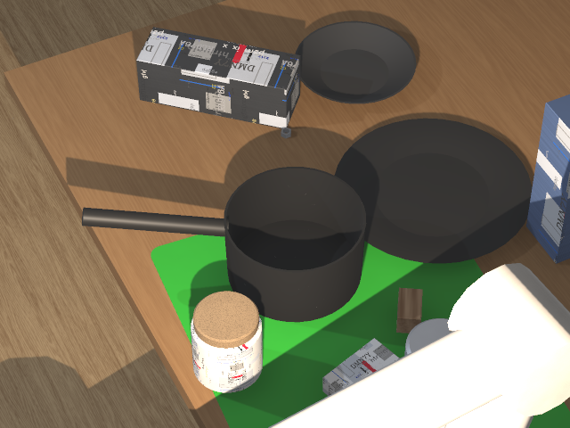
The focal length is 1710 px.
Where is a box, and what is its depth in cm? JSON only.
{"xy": [219, 78], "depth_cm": 223.5}
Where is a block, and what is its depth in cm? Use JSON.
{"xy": [409, 309], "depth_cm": 202.5}
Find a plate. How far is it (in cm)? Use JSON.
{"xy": [436, 190], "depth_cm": 219.1}
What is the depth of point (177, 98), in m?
2.285
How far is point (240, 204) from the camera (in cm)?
208.8
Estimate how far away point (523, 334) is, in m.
1.527
